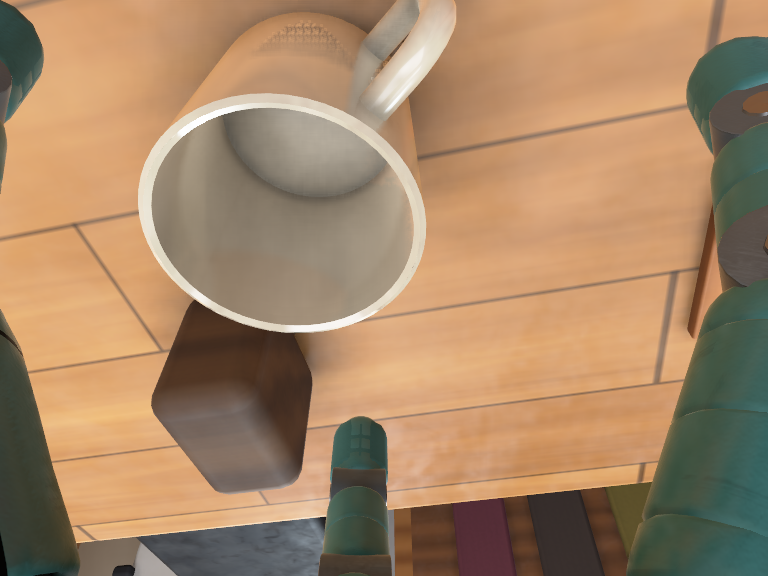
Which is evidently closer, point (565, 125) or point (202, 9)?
point (202, 9)

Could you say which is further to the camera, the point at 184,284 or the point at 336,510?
the point at 184,284

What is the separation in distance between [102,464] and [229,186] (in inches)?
12.38

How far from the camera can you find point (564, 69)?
238 mm

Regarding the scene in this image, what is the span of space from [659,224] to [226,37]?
0.759ft

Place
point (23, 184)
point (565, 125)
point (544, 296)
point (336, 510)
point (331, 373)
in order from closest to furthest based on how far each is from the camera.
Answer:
point (336, 510) < point (565, 125) < point (23, 184) < point (544, 296) < point (331, 373)

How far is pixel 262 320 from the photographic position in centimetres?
20.5

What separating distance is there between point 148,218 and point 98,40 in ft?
0.36

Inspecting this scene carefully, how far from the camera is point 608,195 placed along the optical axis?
279mm

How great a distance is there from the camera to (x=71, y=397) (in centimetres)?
38.5

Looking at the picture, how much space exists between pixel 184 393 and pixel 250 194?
0.323ft

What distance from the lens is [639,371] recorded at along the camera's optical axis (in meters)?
0.37

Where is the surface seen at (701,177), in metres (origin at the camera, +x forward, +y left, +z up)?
(0.272, -0.157, 0.055)

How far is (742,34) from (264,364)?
25.9 cm

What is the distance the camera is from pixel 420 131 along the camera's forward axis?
257 millimetres

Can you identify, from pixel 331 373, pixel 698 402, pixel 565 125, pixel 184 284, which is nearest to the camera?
pixel 698 402

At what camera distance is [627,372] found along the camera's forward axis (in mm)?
367

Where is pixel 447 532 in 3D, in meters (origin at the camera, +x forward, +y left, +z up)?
(0.934, -0.108, -0.416)

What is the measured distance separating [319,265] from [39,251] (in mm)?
177

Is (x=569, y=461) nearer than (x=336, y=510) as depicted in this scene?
No

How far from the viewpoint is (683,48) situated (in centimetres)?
23.3

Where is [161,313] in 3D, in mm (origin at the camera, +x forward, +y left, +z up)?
(332, 135, -15)

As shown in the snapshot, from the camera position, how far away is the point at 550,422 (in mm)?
403
